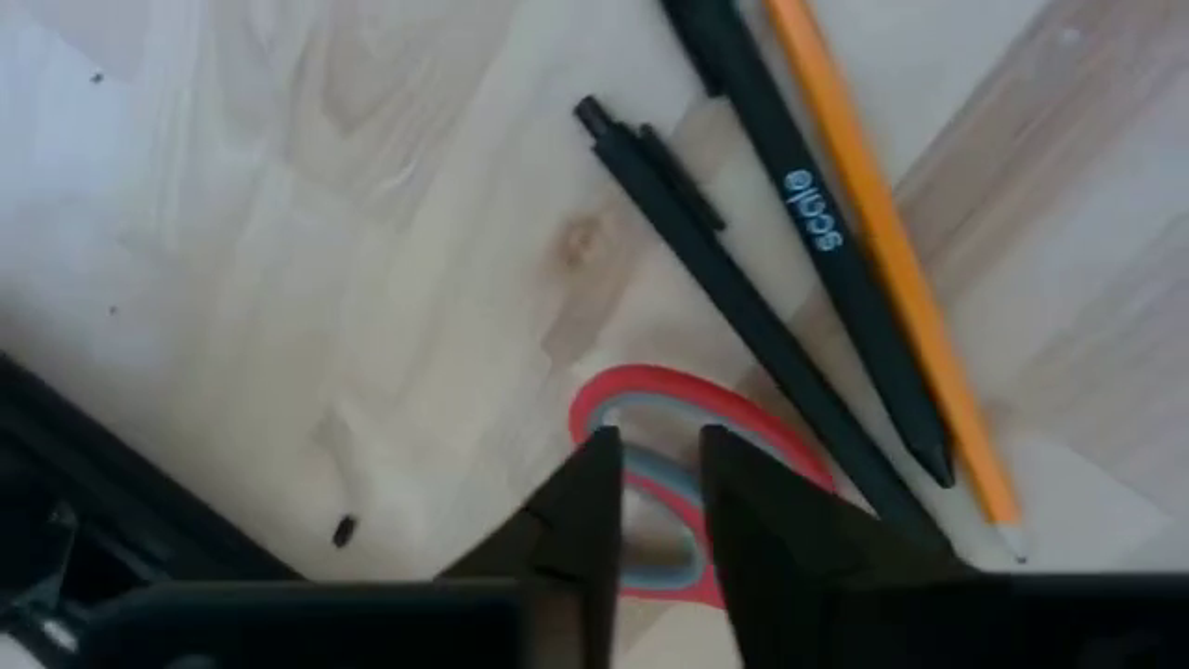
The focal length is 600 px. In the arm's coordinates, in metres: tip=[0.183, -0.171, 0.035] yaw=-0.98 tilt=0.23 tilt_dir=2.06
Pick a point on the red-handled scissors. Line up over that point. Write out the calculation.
Red-handled scissors: pixel (634, 383)
Spot straight below the gripper: (681, 356)
Offset right in the picture ≈ -0.012 m
Offset up in the picture ≈ -0.007 m
Picture right, in the arm's axes = (cos(yaw), sin(yaw)) = (cos(-0.98), sin(-0.98)) = (0.557, -0.830)
Picture up, in the arm's axes = (-sin(yaw), cos(yaw)) = (0.830, 0.557)
Move = offset right · picture right + offset up · picture up = -0.012 · (0.557, -0.830) + (-0.007) · (0.830, 0.557) = (-0.012, 0.006) m
Goal = tip + move = (0.183, -0.171) + (-0.012, 0.006) = (0.171, -0.165) m
Length of the move = √((-0.012)² + 0.006²) = 0.013 m
Lined up already (within 0.02 m)? 0.013 < 0.02, so yes
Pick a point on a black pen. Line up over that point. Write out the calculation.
Black pen: pixel (651, 175)
Spot straight below the gripper: (681, 356)
Offset right in the picture ≈ -0.008 m
Offset up in the picture ≈ 0.045 m
Picture right, in the arm's axes = (cos(yaw), sin(yaw)) = (cos(-0.98), sin(-0.98)) = (0.557, -0.830)
Picture up, in the arm's axes = (-sin(yaw), cos(yaw)) = (0.830, 0.557)
Move = offset right · picture right + offset up · picture up = -0.008 · (0.557, -0.830) + 0.045 · (0.830, 0.557) = (0.033, 0.032) m
Goal = tip + move = (0.183, -0.171) + (0.033, 0.032) = (0.216, -0.139) m
Length of the move = √(0.033² + 0.032²) = 0.046 m
Lined up already (within 0.02 m)? 0.046 ≥ 0.02, so no
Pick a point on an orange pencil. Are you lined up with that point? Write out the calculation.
Orange pencil: pixel (807, 52)
Spot straight below the gripper: (681, 356)
Offset right in the picture ≈ 0.024 m
Offset up in the picture ≈ 0.070 m
Picture right, in the arm's axes = (cos(yaw), sin(yaw)) = (cos(-0.98), sin(-0.98)) = (0.557, -0.830)
Picture up, in the arm's axes = (-sin(yaw), cos(yaw)) = (0.830, 0.557)
Move = offset right · picture right + offset up · picture up = 0.024 · (0.557, -0.830) + 0.070 · (0.830, 0.557) = (0.071, 0.019) m
Goal = tip + move = (0.183, -0.171) + (0.071, 0.019) = (0.254, -0.152) m
Length of the move = √(0.071² + 0.019²) = 0.073 m
Lined up (within 0.02 m)? 0.073 ≥ 0.02, so no
